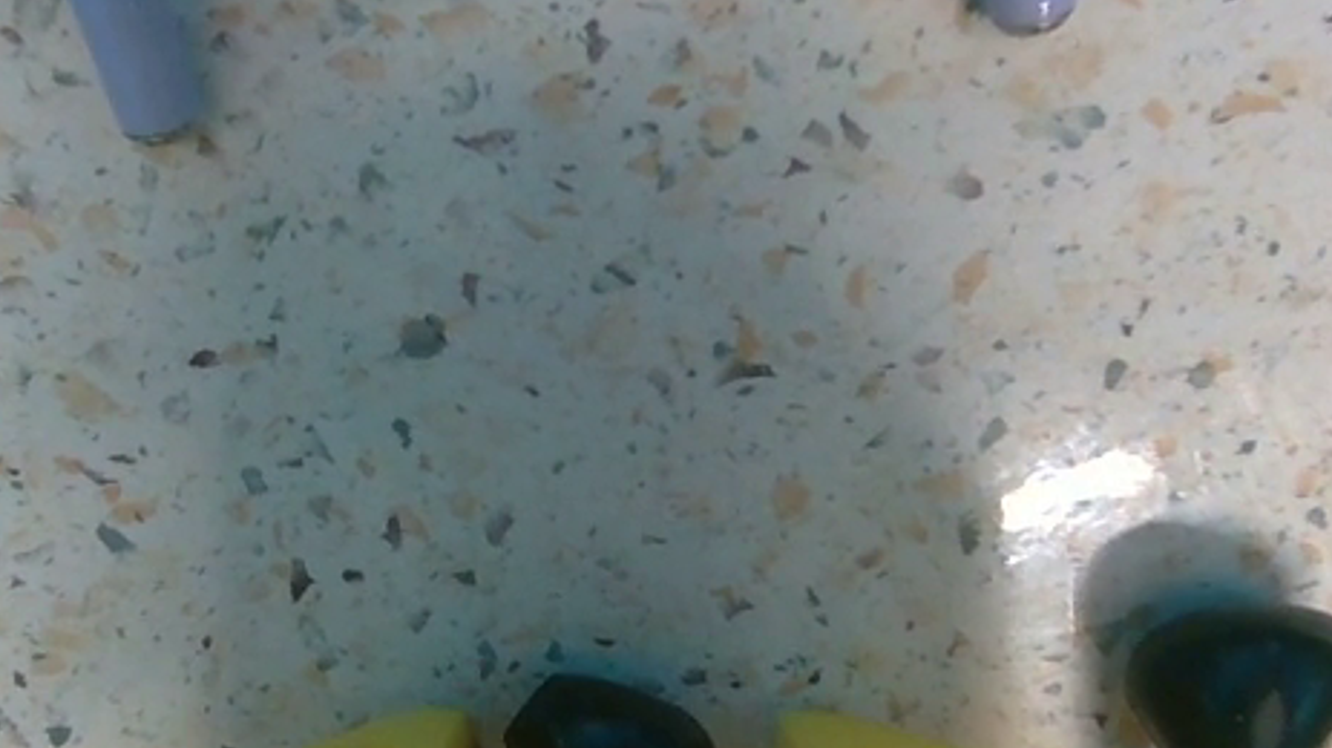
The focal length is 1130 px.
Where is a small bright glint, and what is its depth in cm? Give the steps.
Pixel: (1077, 487)
Edge pixels: (1001, 520), (1146, 457)
Span in pixels = sqrt((1146 - 1001)**2 + (520 - 457)**2) = 158 px
Physical span ~ 1.2 cm
Distance = focal length * physical span / span in pixels = 1130 * 1.2 / 158 = 8.6 cm
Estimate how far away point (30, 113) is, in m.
0.083
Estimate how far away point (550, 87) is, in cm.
8.1
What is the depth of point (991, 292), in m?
0.083
